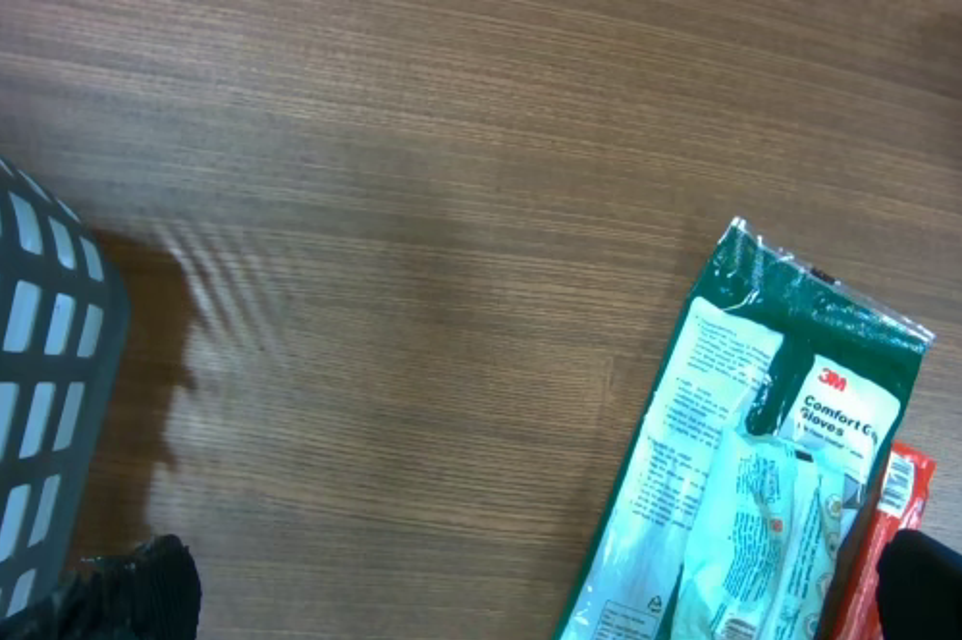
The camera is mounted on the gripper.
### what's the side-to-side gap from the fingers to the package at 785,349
It's 12.2 cm to the right.

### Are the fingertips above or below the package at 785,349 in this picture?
In the picture, the fingertips are below the package at 785,349.

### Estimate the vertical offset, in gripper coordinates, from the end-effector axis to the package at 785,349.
Move 7.2 cm down.

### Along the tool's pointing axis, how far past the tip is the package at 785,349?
About 22.1 cm.

